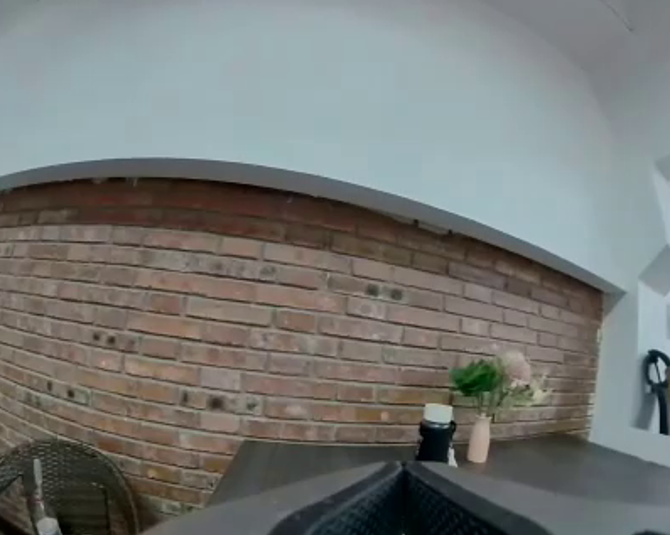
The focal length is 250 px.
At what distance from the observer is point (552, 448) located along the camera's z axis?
1.612 ft

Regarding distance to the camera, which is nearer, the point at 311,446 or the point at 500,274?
the point at 311,446

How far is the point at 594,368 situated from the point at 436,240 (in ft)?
3.253

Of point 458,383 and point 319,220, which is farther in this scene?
point 319,220

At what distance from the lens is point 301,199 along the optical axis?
76.9 cm

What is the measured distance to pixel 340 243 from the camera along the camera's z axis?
0.746 m

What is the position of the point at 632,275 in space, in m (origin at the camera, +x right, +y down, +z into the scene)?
(1.302, -0.064, 0.680)

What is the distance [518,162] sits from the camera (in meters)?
0.732

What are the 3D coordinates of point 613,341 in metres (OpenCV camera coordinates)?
(1.236, 0.258, 0.682)

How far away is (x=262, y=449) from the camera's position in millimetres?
530

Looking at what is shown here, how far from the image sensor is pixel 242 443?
55.6cm

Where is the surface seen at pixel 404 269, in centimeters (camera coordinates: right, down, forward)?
(20.2, 0.1, 74.4)

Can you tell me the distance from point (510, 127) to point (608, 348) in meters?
1.064

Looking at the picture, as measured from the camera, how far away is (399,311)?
708 millimetres

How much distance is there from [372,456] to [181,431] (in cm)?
52.5

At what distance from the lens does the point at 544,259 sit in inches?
28.18

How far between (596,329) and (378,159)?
120.3 centimetres

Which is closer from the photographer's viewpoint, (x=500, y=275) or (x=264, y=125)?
(x=264, y=125)

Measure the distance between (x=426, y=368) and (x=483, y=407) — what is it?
203 mm

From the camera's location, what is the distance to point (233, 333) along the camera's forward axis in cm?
66.0

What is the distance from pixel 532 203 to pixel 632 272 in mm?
701
